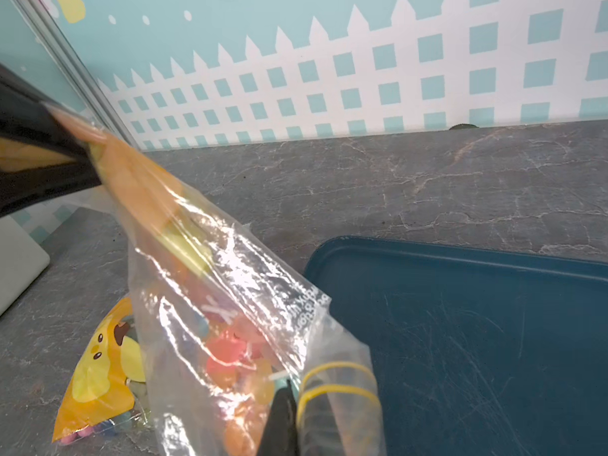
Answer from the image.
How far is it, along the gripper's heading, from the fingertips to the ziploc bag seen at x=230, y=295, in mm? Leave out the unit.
32

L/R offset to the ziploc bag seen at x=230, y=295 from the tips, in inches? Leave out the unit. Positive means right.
-0.9

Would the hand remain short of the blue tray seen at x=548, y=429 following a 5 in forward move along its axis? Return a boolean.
False

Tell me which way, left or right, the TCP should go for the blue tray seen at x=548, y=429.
right

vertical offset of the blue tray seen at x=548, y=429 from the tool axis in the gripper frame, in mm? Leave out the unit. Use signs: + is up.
-111

